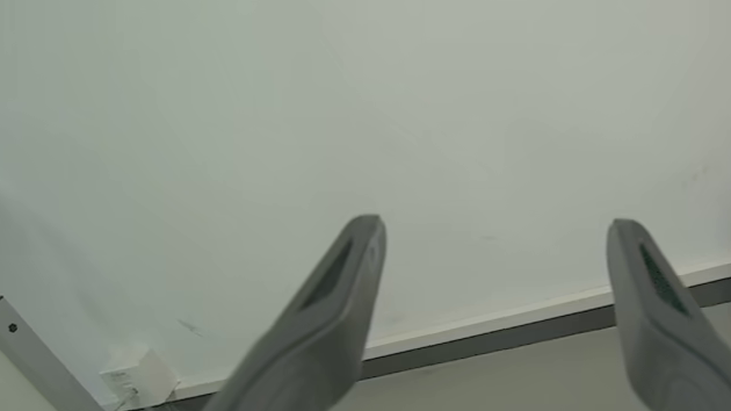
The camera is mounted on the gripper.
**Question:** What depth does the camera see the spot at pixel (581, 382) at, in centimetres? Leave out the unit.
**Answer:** 74

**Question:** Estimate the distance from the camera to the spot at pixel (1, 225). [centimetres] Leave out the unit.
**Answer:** 105

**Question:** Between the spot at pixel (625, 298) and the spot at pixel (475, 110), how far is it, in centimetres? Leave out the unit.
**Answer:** 63

